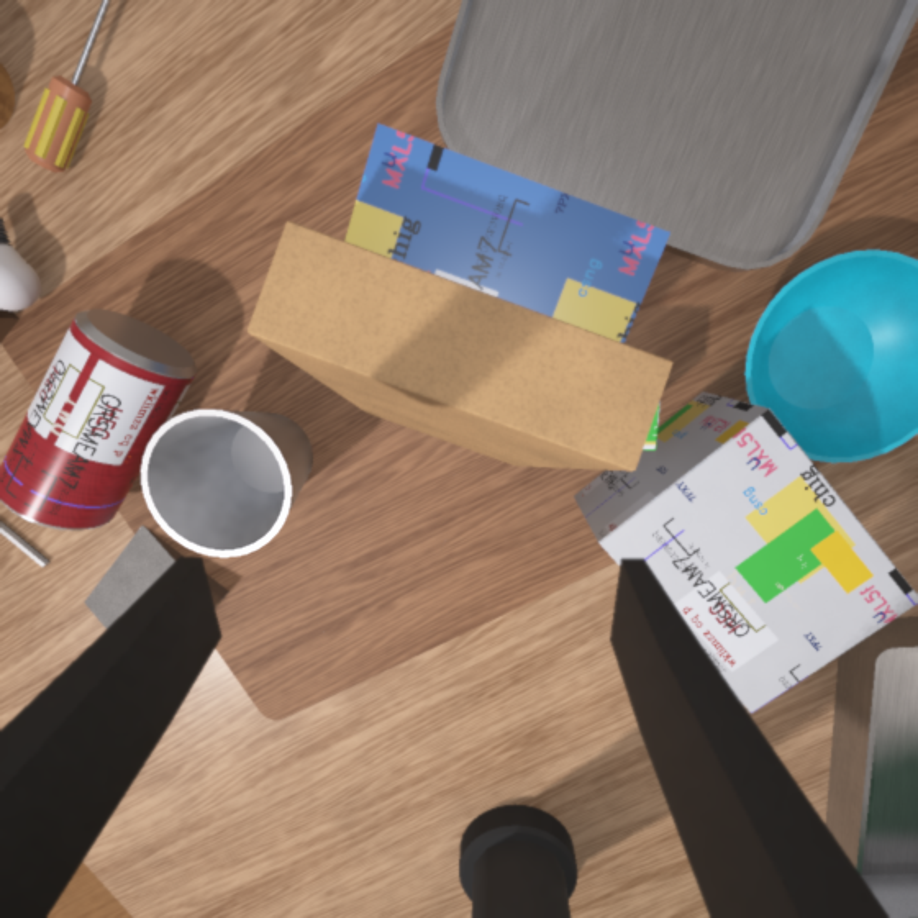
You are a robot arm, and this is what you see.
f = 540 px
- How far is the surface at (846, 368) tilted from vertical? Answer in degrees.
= 90
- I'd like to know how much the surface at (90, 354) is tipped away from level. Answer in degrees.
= 4
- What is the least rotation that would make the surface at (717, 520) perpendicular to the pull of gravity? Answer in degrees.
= 0
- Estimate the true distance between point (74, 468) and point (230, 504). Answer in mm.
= 84
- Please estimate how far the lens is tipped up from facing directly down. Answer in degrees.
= 13
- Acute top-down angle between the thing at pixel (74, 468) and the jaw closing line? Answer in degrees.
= 54
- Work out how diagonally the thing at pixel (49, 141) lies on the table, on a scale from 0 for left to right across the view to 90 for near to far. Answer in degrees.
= 58
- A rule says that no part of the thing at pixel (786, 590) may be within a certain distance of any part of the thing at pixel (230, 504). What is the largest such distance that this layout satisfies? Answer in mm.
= 163
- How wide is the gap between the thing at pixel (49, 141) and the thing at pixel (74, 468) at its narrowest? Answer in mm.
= 87
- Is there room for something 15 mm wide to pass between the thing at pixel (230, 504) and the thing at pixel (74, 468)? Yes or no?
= Yes
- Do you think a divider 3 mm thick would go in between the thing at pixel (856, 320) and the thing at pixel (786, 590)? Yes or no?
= Yes
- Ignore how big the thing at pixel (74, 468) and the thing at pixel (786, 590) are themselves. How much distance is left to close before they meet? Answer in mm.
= 247
